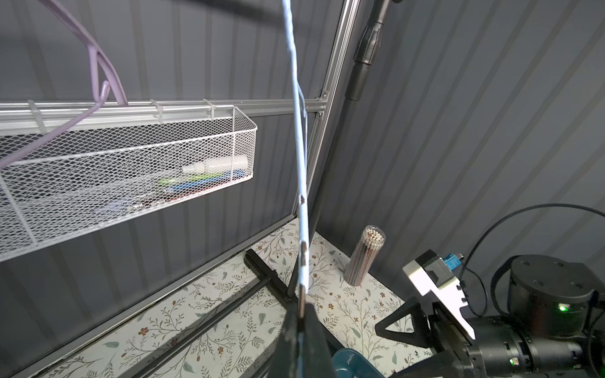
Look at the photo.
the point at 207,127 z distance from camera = 45.5 cm
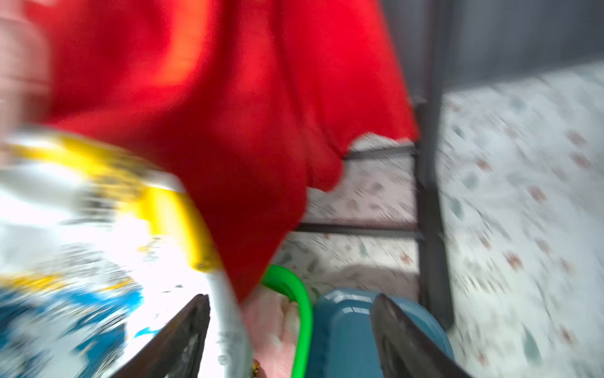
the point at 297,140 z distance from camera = 31.2 cm
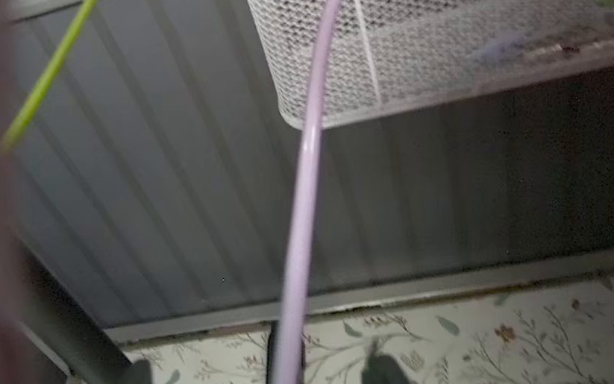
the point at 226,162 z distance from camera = 53.0 cm
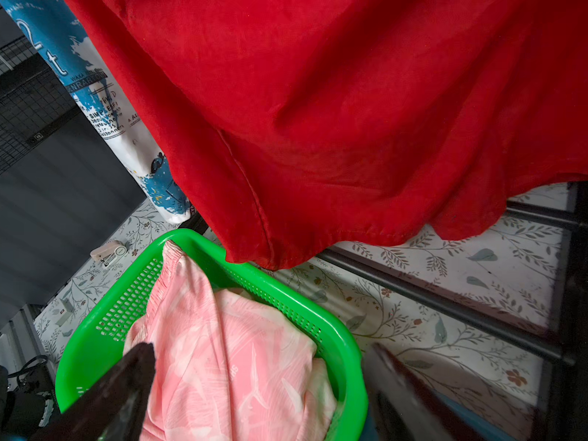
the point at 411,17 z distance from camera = 16.3 cm
